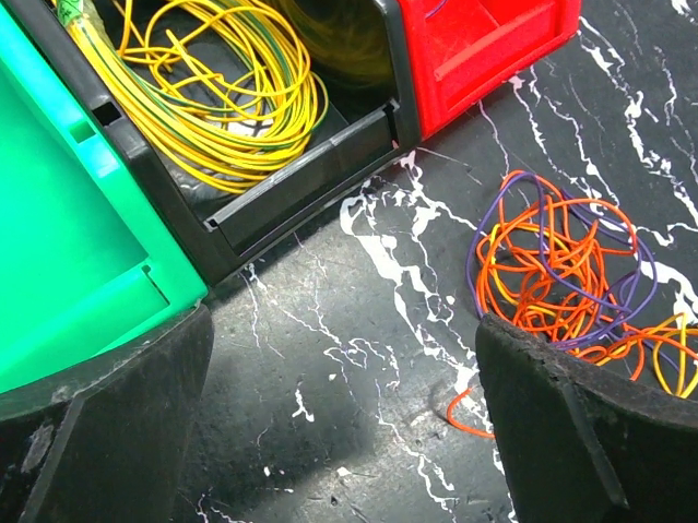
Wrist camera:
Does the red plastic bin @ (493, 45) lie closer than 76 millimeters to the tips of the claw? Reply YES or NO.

NO

